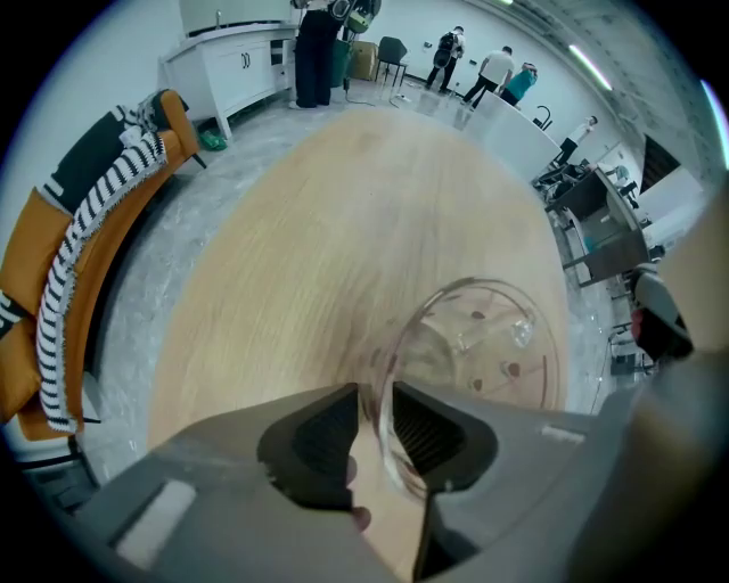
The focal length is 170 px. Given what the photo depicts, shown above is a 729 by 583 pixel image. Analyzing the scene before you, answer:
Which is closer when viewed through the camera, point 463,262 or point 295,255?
point 295,255

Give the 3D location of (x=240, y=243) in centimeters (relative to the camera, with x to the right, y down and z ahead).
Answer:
(-11.6, -4.9, 13.0)

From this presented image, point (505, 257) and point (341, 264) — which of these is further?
point (505, 257)

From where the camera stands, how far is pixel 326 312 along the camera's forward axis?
0.132 meters

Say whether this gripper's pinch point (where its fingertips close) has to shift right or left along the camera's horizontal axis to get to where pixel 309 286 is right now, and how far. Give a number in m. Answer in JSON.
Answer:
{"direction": "left", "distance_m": 0.056}

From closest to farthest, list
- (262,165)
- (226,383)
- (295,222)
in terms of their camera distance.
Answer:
(226,383) < (295,222) < (262,165)

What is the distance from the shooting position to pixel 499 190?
241mm

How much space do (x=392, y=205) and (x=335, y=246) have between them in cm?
8.2

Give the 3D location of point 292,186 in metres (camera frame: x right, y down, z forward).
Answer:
(-0.083, -0.119, 0.156)

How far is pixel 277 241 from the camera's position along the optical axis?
0.138m

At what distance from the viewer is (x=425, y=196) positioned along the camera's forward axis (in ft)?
0.615

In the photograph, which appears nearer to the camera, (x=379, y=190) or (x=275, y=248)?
(x=275, y=248)

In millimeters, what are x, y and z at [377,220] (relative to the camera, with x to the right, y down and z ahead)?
(8, -77, 163)

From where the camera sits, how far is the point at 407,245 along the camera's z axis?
0.162 m

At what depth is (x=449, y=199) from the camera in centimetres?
19.6

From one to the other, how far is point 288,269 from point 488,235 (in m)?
0.239

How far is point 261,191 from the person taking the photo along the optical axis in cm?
14.8

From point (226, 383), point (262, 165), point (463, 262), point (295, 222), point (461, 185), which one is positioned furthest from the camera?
point (262, 165)

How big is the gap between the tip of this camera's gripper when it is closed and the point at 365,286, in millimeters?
72

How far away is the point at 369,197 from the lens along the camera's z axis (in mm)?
170

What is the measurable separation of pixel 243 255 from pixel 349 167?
156 millimetres

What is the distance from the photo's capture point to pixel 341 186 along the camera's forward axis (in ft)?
0.549

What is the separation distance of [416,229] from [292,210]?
127 millimetres

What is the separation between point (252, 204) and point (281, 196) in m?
0.032

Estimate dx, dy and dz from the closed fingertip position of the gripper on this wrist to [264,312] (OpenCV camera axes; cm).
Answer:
(-9.0, -4.2, 1.2)

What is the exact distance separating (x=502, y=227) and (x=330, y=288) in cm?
26.0
